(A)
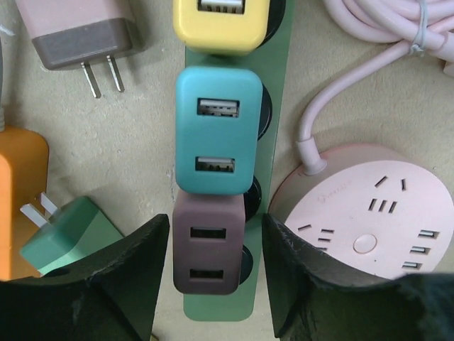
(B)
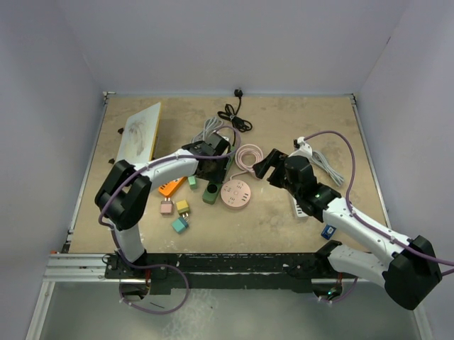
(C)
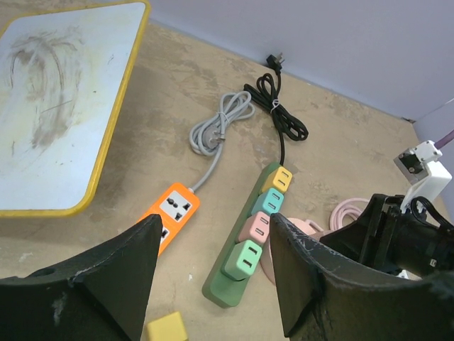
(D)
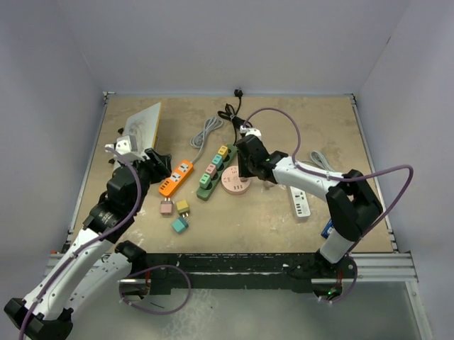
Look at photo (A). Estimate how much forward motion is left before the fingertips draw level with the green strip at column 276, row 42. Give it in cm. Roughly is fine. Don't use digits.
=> four centimetres
